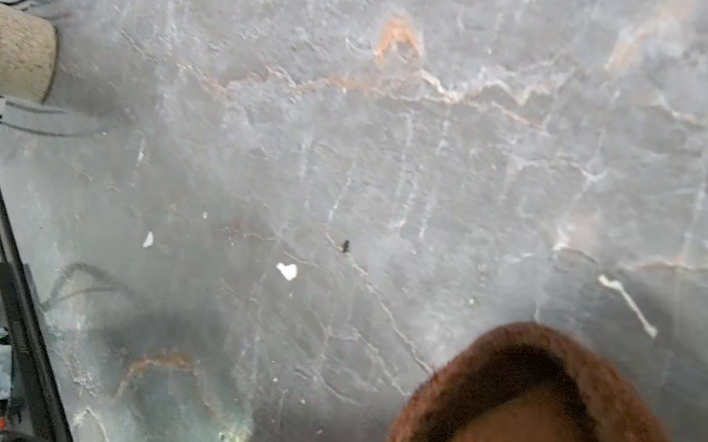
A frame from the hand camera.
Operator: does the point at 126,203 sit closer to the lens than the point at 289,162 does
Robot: no
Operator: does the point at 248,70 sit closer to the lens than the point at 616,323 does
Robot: no
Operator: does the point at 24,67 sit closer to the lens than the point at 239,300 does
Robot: no
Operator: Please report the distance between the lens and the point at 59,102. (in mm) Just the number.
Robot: 408
